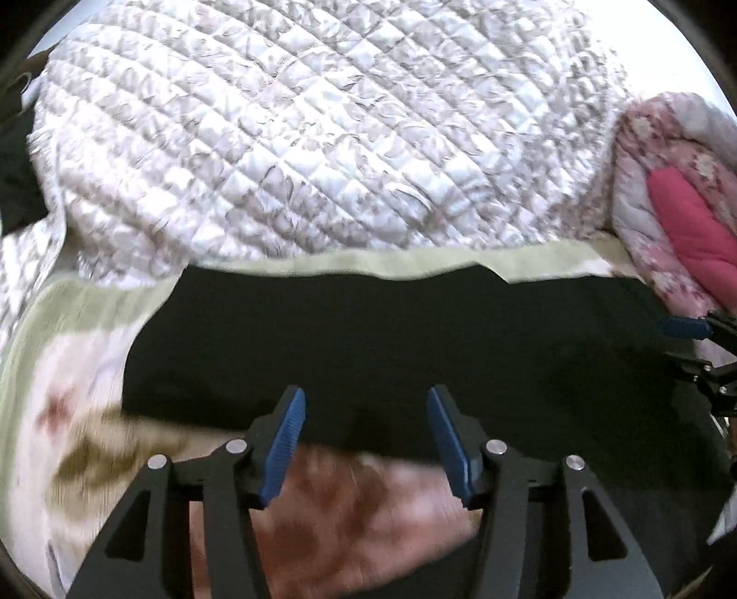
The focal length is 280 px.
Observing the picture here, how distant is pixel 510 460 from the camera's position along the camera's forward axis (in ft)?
0.21

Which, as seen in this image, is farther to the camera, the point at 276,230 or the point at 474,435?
the point at 276,230

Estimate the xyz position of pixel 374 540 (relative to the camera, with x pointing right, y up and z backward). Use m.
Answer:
(0.006, -0.124, -0.121)

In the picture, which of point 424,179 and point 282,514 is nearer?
point 282,514

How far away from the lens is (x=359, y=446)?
0.518ft

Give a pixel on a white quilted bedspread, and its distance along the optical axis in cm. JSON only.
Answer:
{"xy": [300, 129], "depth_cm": 23.1}

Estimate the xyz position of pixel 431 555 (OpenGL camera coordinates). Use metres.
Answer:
(0.038, -0.133, -0.112)

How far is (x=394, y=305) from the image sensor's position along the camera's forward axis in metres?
0.22

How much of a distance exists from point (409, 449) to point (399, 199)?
0.790 ft

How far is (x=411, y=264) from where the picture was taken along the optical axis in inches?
10.89

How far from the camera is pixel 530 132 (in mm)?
238

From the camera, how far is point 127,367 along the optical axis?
14.6cm

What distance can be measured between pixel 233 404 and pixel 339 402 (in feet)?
0.22

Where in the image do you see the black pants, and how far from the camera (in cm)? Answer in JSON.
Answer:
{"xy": [392, 332], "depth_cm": 19.9}

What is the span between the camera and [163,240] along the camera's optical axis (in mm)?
247

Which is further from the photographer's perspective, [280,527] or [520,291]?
[520,291]

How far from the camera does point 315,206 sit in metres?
0.27

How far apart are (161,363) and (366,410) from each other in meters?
0.14

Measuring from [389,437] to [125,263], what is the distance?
355 mm
